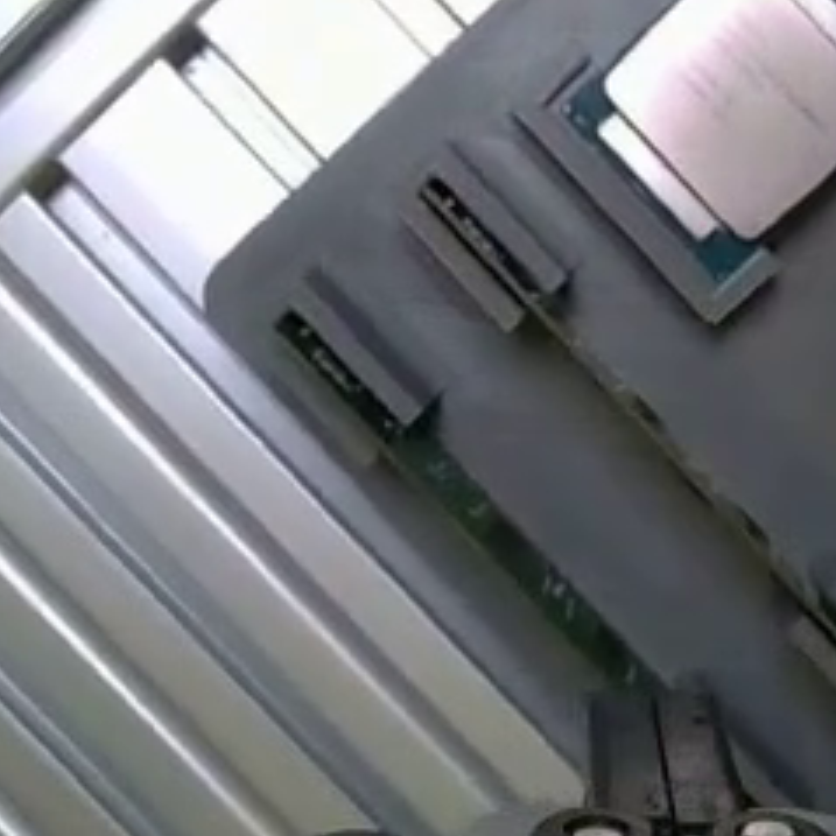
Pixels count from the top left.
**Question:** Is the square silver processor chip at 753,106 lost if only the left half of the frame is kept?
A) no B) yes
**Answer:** B) yes

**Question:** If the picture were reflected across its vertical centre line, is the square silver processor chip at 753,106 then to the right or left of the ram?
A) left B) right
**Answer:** A) left

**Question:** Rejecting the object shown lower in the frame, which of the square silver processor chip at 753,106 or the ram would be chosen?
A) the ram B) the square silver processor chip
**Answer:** B) the square silver processor chip

